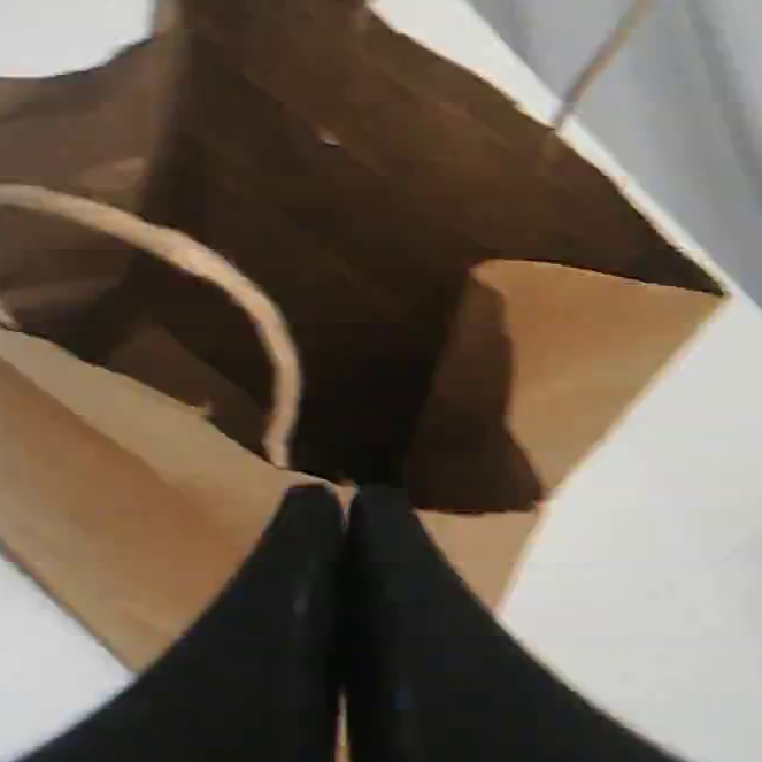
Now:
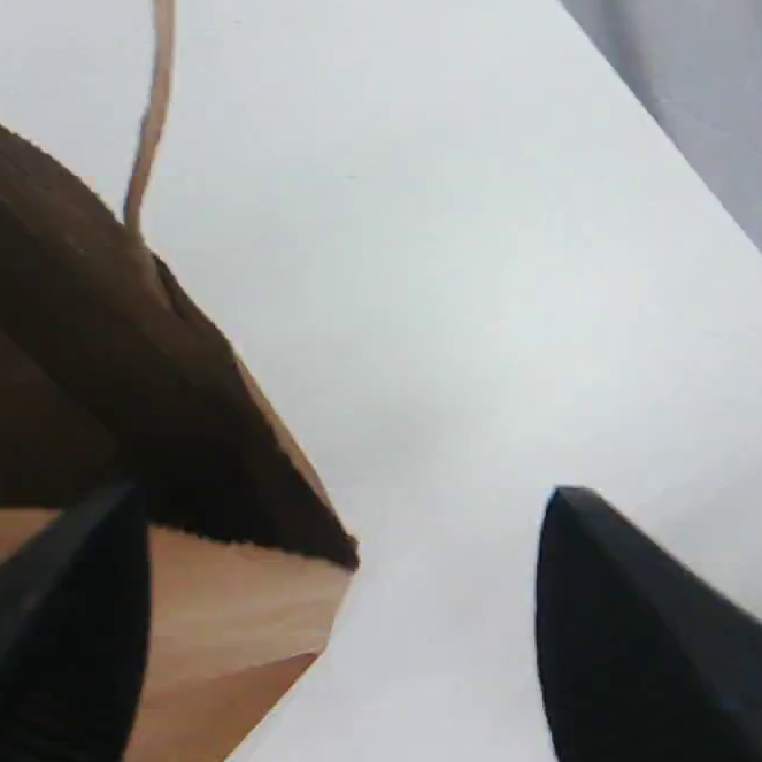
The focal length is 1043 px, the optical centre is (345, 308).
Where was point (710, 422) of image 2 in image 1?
[737, 422]
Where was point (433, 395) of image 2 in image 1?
hidden
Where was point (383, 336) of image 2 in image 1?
hidden
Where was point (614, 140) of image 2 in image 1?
hidden
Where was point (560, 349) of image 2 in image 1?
hidden
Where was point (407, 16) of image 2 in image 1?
hidden
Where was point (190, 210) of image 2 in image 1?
hidden
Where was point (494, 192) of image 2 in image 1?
hidden
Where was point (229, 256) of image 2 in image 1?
hidden
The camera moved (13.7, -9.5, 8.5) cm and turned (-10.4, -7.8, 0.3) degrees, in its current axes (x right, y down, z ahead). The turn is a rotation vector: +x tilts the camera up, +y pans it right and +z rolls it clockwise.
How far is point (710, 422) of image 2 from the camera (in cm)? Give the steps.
Same point in image 1: (737, 422)
Lens distortion: small
Corrected for the turn = (737, 422) rotated by (10.4, 7.8, -0.3) degrees = (908, 230)
Parallax in x = 908 - 710 = 198 px
Pixels from centre = 908 - 345 = 563 px
Depth = (focal length × move right - pixels from centre × move ahead) / parallax = (1043 × 13.7 - 563 × 8.5) / 198 = (14289.1 - 4785.5) / 198 = 9503.6 / 198 = 48.0 cm
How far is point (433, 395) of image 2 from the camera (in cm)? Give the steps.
Same point in image 1: hidden, so can't triangulate
Depth ≈ 47.3 cm
